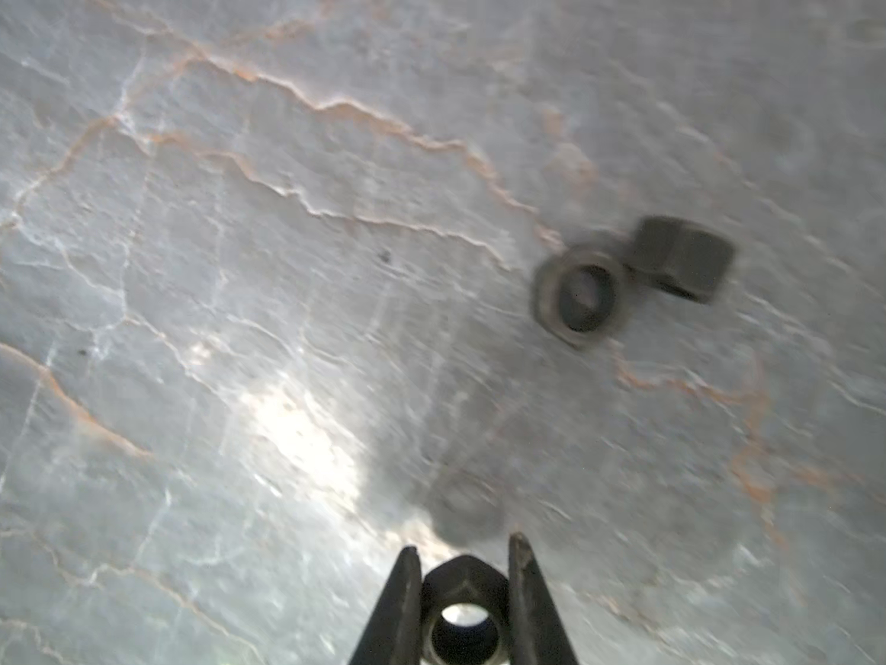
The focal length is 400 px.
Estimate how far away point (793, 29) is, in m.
0.093
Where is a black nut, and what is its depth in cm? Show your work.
Location: (580, 322)
Edges: (533, 294), (623, 298)
Size in the image = √((623 − 533)² + (298 − 294)²) = 90 px
True size ≈ 2.1 cm
Distance = focal length × true size / size in the image = 400 × 2.1 / 90 = 9.3 cm
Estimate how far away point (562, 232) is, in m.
0.099
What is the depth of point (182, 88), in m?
0.092
